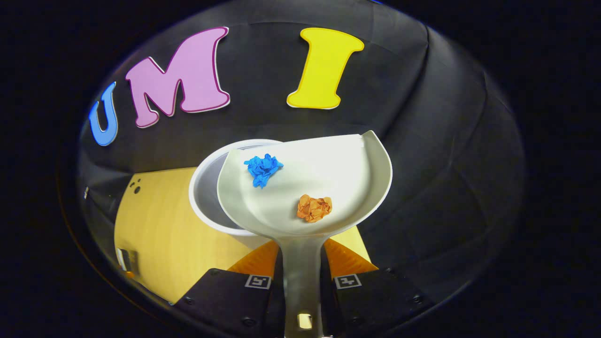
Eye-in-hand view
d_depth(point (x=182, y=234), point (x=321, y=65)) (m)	0.051
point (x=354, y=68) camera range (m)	0.191
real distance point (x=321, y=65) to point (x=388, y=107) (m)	0.200
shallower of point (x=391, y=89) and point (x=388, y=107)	point (x=391, y=89)
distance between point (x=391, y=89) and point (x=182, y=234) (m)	0.595
